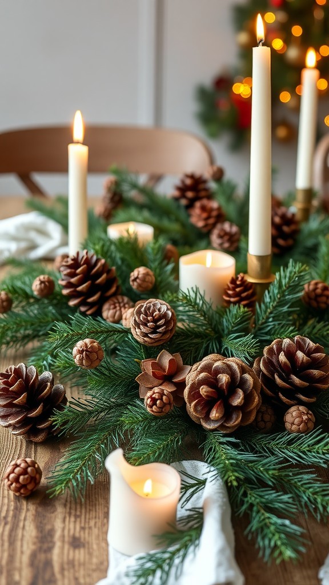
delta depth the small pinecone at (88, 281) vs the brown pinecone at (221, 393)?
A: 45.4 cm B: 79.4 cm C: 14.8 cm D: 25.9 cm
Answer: C
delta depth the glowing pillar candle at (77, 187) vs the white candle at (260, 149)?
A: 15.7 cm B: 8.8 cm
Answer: A
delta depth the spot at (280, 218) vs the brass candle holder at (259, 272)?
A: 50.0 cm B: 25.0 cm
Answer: B
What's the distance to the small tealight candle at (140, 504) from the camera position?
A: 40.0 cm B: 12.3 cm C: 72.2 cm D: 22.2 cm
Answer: C
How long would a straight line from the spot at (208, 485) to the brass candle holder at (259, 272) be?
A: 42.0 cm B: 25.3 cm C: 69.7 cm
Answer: B
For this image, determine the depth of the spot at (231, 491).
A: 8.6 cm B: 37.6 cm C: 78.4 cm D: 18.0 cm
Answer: C
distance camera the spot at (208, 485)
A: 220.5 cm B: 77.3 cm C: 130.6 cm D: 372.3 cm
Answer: B
